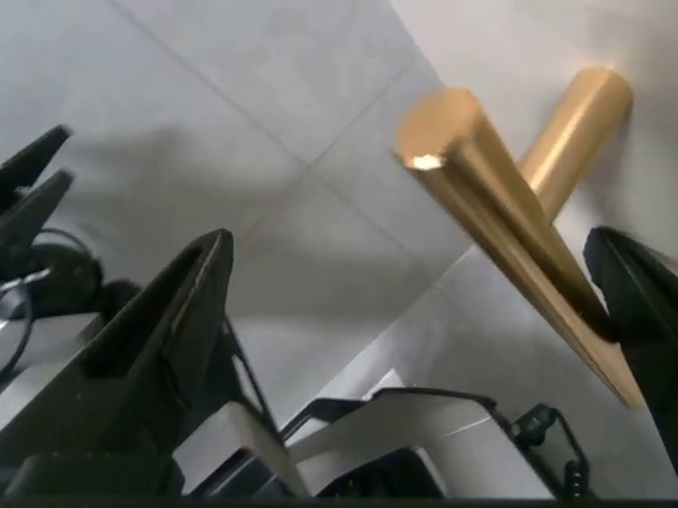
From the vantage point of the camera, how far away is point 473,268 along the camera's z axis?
0.88 m

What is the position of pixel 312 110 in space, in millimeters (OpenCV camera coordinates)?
(-33, -193, 623)

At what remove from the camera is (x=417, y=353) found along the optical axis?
3.031ft

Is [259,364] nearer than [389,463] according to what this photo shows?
No

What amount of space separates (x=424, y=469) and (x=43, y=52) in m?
0.62

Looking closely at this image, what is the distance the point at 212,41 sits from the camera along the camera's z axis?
53.5 centimetres

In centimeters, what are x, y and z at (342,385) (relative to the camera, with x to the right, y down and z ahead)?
(1.1, 29.9, 104.1)

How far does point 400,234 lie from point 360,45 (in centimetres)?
34.1

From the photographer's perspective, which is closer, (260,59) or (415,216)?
(260,59)

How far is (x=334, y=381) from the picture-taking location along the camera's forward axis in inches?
41.65

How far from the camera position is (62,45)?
0.49 meters

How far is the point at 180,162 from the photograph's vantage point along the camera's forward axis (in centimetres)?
60.5

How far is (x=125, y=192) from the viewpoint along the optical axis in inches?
23.70

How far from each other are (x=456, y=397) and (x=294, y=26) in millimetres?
495

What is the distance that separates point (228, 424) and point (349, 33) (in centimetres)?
47.2

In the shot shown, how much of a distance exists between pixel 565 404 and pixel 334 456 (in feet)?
1.20

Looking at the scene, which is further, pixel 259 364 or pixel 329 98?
pixel 259 364

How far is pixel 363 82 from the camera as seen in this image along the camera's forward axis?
0.62 meters

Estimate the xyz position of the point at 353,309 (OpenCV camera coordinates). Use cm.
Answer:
(3.3, 11.1, 91.4)

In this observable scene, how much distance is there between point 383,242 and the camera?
32.42 inches

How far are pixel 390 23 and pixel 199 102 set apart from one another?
10.21 inches
